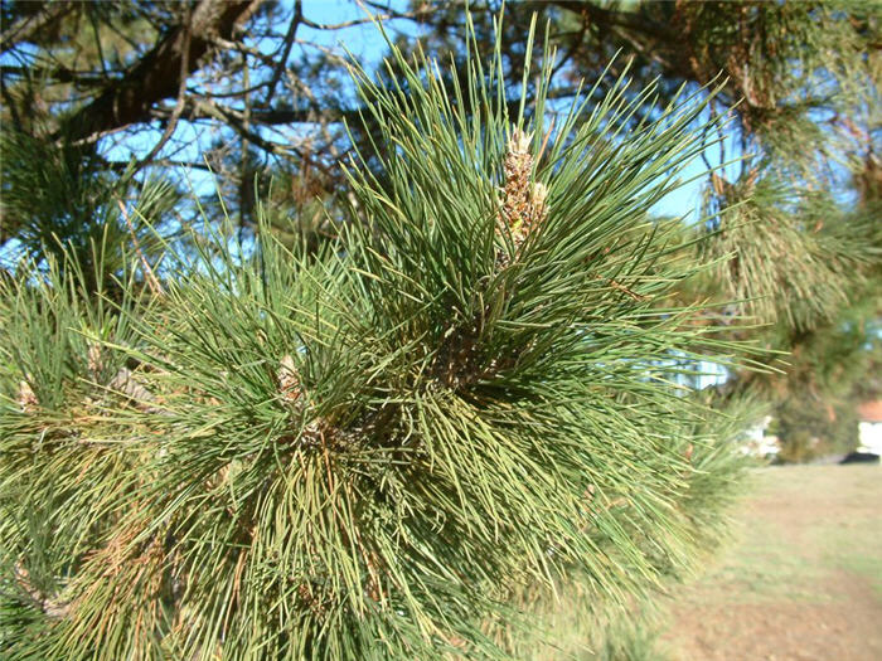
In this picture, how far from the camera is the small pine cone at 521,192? 45.2 centimeters
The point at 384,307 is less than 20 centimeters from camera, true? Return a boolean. false
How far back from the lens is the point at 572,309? 44.9 centimeters
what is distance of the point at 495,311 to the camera 44.3 centimeters
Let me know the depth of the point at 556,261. 44.3 centimeters
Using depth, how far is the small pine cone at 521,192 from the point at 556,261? 3.8 centimeters
